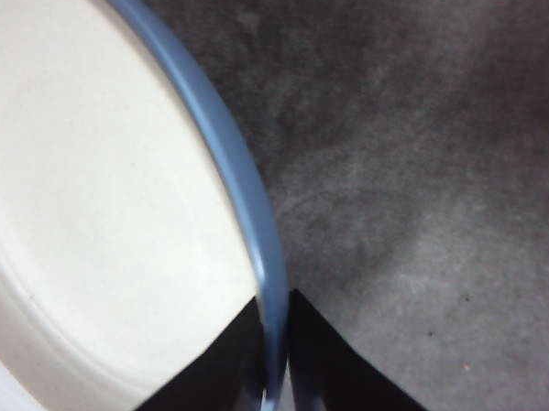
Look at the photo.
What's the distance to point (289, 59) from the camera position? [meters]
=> 0.152
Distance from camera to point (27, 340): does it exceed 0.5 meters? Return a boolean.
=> False
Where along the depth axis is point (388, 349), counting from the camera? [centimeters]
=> 17.3
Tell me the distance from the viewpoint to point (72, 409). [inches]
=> 7.9
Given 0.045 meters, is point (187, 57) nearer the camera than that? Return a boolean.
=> False
